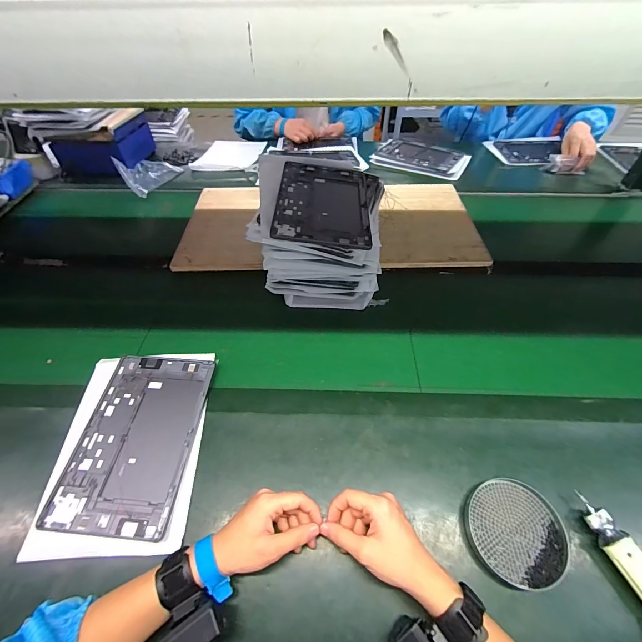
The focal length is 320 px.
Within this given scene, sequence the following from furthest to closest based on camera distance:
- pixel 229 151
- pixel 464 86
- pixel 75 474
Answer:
1. pixel 229 151
2. pixel 75 474
3. pixel 464 86

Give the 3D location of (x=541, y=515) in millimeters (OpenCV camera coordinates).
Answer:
(281, 248, 406)

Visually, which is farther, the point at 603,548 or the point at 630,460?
the point at 630,460

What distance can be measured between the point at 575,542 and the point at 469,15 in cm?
54.0

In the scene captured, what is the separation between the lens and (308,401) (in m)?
0.501

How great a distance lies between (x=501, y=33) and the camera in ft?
0.587

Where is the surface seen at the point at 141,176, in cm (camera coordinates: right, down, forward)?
(-54.1, -43.4, 96.0)

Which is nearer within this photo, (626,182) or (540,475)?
(540,475)

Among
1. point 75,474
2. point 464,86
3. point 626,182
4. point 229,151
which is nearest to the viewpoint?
point 464,86

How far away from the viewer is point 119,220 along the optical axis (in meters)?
1.011

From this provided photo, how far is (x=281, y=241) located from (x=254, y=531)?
39.5cm

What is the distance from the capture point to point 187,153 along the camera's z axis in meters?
1.111

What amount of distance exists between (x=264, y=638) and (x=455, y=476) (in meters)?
0.297

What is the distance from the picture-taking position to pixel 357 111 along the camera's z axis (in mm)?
1213

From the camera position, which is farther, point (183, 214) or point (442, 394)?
point (183, 214)

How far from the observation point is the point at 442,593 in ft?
1.060

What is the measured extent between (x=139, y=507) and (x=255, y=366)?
0.248m

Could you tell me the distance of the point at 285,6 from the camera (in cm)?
17.4

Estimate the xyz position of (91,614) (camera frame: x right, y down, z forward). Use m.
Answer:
(-0.230, 0.294, 0.319)

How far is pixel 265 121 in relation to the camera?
1.184 meters

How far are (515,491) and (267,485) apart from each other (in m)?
0.331

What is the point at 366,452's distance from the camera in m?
0.461

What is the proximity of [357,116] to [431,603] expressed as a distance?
1.405 meters
